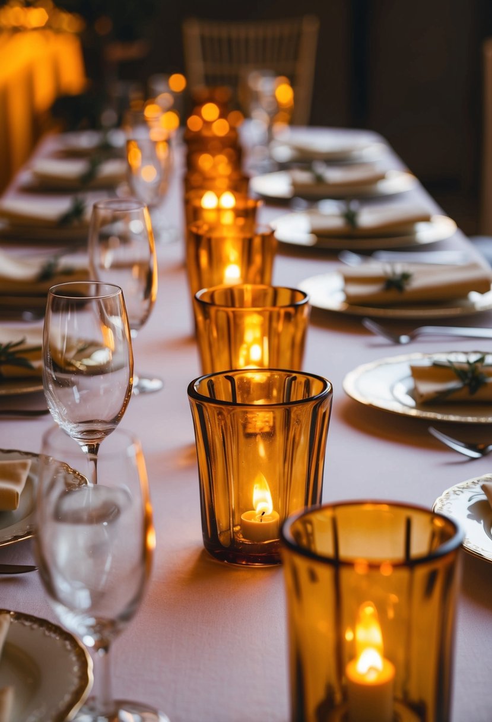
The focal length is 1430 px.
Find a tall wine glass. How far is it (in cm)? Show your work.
Location: (87, 360)
Edge pixels: (84, 281), (94, 480)
Size in the image = sqrt((94 - 84)**2 + (480 - 281)**2) = 199 px
True size ~ 14.7 cm
Depth = focal length * true size / size in the image = 1430 * 14.7 / 199 = 105.6 cm
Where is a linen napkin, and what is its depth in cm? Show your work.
Location: (362, 220)
Edge pixels: (284, 217), (430, 216)
Size in the image = sqrt((430 - 284)**2 + (217 - 216)**2) = 146 px
True size ~ 17.7 cm
Depth = focal length * true size / size in the image = 1430 * 17.7 / 146 = 173.4 cm
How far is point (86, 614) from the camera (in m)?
0.863
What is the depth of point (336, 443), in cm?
116.5
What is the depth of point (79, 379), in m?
1.045
